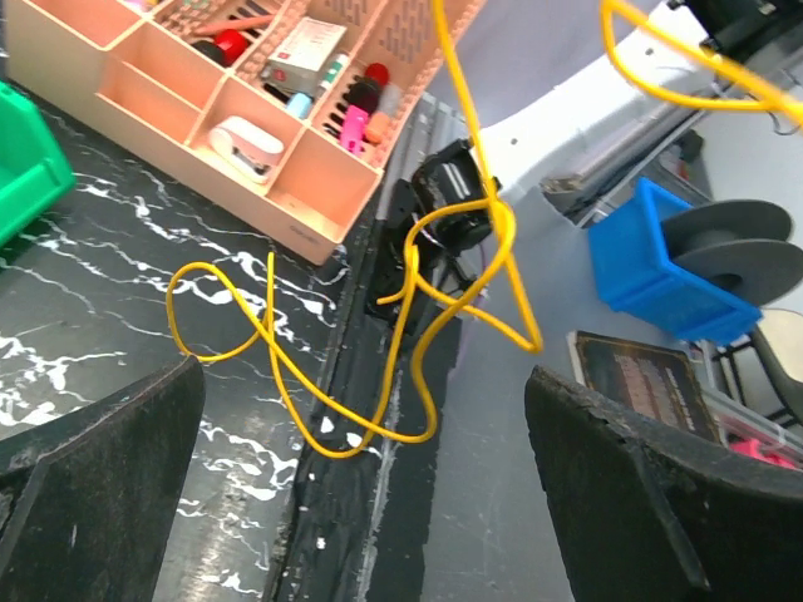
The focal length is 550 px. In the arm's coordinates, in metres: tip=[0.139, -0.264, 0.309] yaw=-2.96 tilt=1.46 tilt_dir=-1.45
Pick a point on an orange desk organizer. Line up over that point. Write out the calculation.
Orange desk organizer: pixel (102, 57)
Going straight down, the gripper lands at: (151, 535)
Error right in the picture ≈ -0.124 m
Error up in the picture ≈ 0.333 m
Picture right, in the arm's axes = (cos(yaw), sin(yaw)) = (cos(-2.96), sin(-2.96)) = (-0.984, -0.181)
Picture up, in the arm's axes = (-sin(yaw), cos(yaw)) = (0.181, -0.984)
Move = error right * picture right + error up * picture up = -0.124 * (-0.984, -0.181) + 0.333 * (0.181, -0.984) = (0.182, -0.305) m
Goal = tip + move = (0.139, -0.264) + (0.182, -0.305) = (0.321, -0.569) m
Distance to move = sqrt(0.182^2 + (-0.305)^2) = 0.355 m
Lined up already (within 0.02 m)? 0.355 >= 0.02, so no
